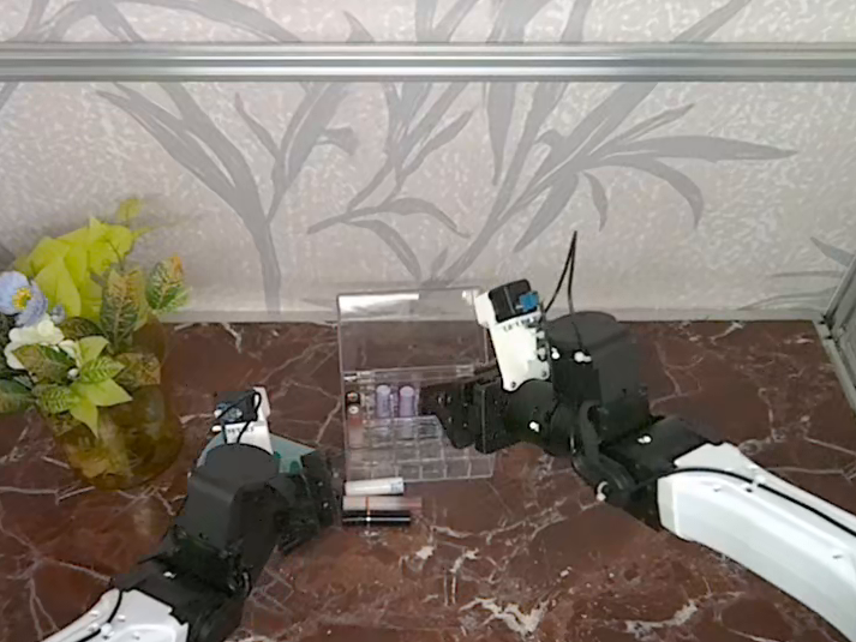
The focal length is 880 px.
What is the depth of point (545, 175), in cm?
111.1
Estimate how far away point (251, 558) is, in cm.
70.6
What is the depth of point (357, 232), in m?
1.170
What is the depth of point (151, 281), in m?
0.924
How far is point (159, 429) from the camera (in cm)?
107.5
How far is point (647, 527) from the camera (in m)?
0.658
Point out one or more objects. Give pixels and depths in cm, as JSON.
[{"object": "artificial plant in vase", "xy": [69, 333], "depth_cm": 90.5}]
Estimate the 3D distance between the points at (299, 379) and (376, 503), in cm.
22.9
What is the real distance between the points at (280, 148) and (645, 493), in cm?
64.8
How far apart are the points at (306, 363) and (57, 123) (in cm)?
42.1
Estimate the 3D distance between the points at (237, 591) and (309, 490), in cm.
13.2
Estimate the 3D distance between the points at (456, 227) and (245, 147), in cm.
29.3
